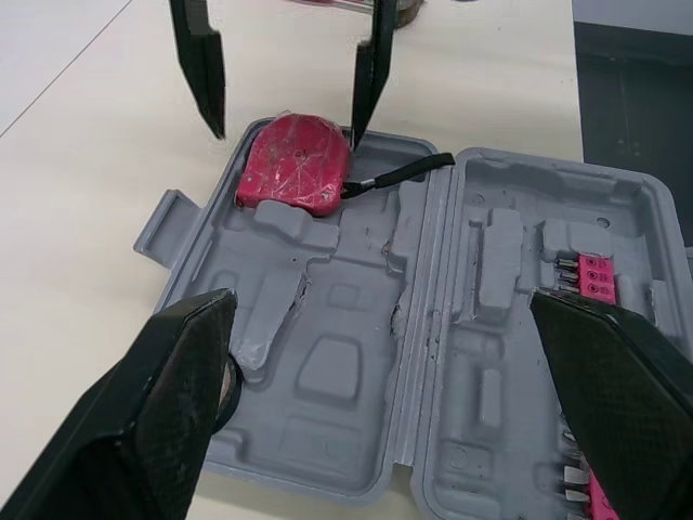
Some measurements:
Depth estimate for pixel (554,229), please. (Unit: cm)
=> 22.4 cm
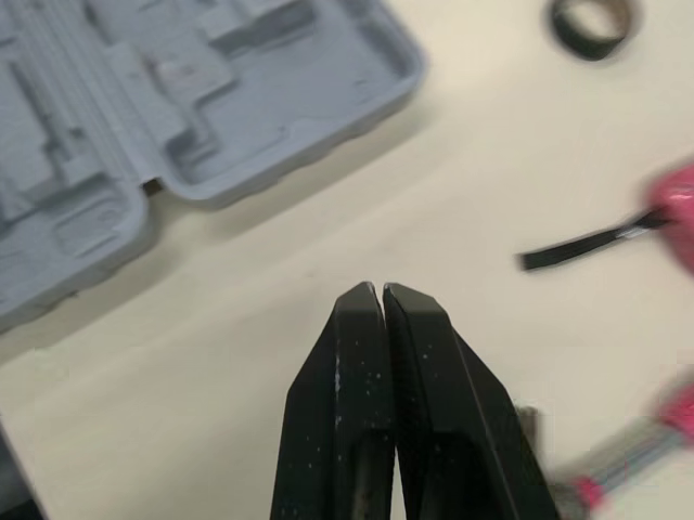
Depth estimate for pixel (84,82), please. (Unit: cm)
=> 16.7 cm
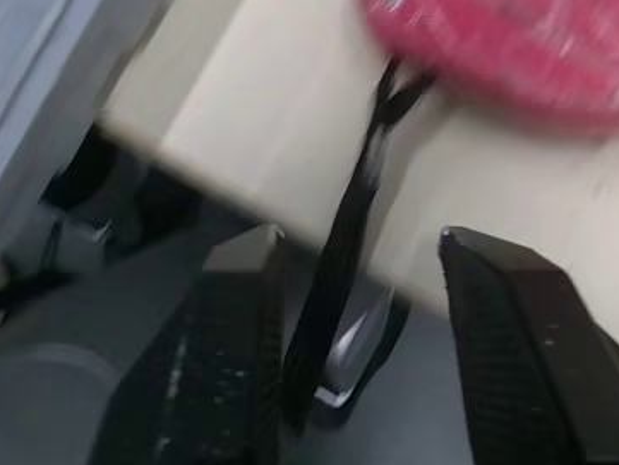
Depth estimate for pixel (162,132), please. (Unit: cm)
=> 12.0 cm
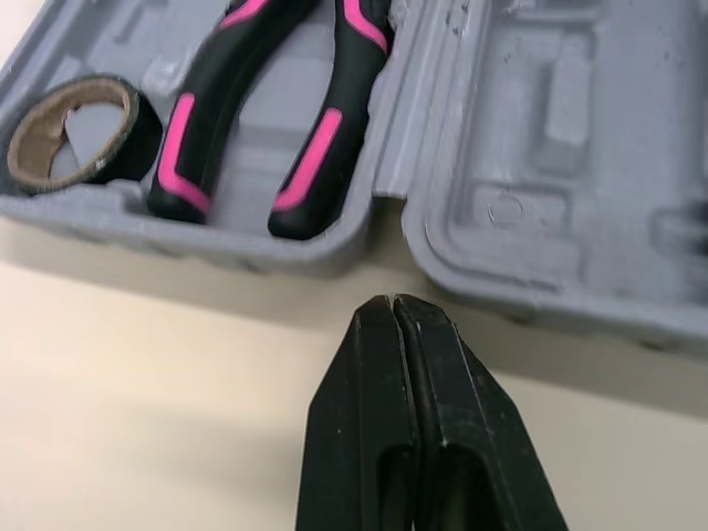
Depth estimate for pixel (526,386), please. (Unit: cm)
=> 9.2 cm
